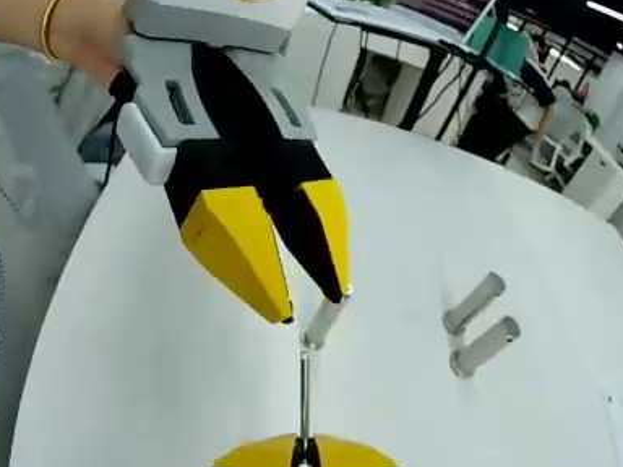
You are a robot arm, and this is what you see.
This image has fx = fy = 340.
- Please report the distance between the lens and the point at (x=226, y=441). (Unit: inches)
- Depth: 6.5 inches.
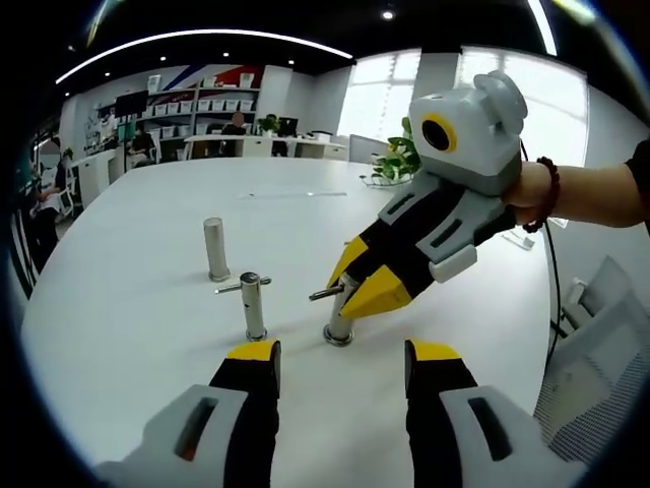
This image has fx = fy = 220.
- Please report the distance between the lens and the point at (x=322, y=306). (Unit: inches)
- Depth: 8.2 inches.
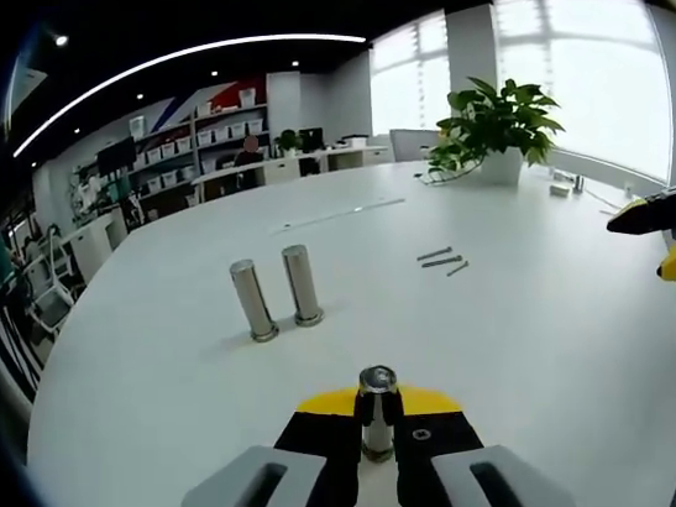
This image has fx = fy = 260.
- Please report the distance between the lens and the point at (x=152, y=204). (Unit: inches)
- Depth: 163.3 inches.
